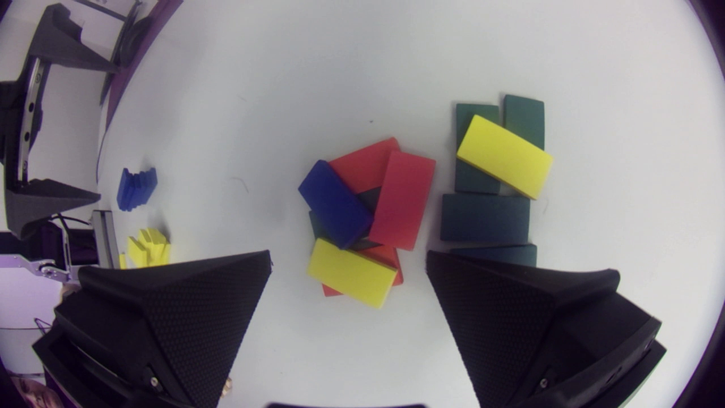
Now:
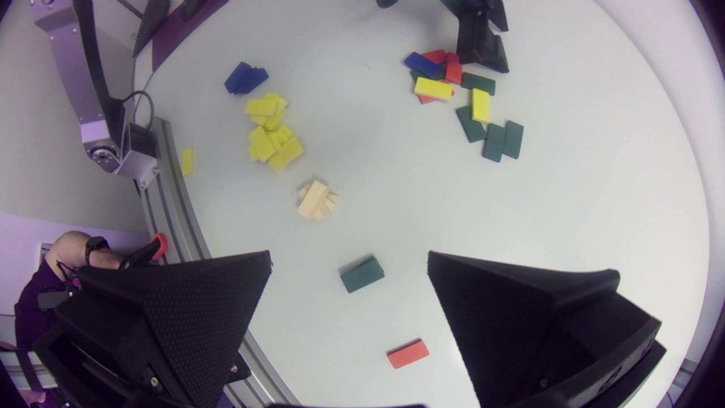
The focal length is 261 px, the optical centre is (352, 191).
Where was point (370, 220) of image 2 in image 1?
out of view
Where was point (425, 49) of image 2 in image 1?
[352, 134]
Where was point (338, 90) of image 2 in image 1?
[211, 232]
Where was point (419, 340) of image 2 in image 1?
out of view
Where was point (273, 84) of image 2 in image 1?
[160, 196]
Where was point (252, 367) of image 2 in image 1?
out of view
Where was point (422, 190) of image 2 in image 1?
out of view
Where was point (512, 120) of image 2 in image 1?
hidden
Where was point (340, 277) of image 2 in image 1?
out of view
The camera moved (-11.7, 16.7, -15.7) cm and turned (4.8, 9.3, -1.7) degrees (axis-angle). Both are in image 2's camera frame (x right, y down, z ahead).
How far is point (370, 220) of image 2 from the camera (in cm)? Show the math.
Match in image 1: out of view, so can't triangulate
Depth ≈ 27.4 cm
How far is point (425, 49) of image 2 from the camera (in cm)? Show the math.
Match in image 1: (352, 134)
Lens distortion: too large to triangulate
Depth ≈ 29.4 cm
